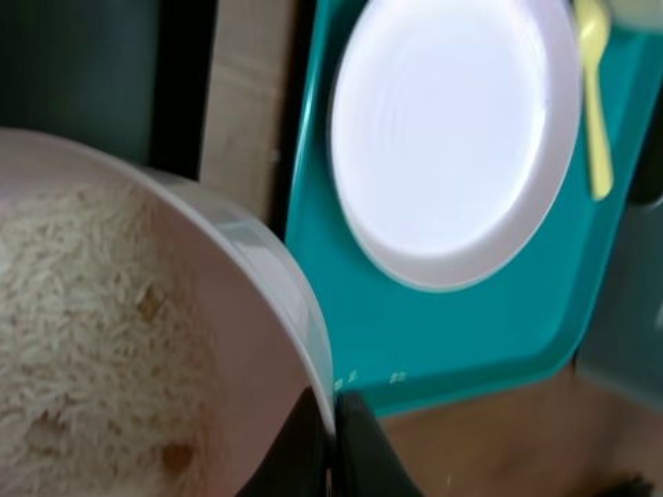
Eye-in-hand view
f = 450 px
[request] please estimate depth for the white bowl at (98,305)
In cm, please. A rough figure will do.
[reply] 11
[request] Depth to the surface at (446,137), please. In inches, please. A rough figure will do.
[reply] 10
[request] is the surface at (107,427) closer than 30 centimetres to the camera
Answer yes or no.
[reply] yes
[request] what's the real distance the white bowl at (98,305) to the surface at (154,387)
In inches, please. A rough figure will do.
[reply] 1
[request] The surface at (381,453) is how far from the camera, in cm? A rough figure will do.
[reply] 6
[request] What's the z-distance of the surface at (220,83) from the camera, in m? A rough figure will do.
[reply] 0.20
